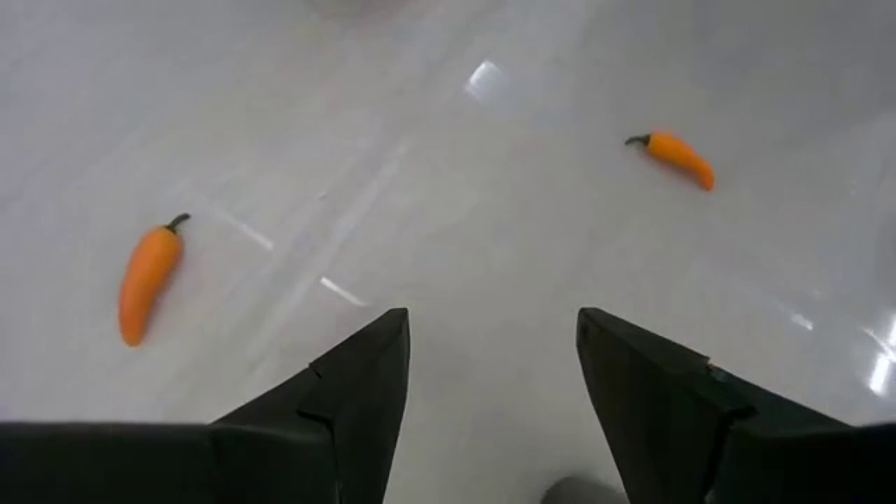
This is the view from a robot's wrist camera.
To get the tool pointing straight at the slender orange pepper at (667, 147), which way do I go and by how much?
Go 12.1cm to the right and 2.4cm up.
